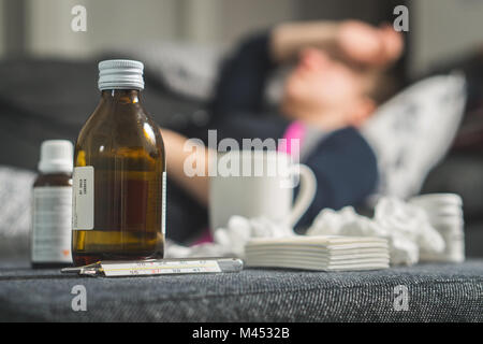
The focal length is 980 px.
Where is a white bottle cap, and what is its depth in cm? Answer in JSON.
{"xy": [120, 74], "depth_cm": 67.7}
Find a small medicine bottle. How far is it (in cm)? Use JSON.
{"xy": [53, 206], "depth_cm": 74.2}
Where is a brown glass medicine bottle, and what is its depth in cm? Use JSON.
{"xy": [119, 174], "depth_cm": 66.4}
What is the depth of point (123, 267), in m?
0.637
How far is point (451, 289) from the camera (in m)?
0.665
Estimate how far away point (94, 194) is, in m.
0.664
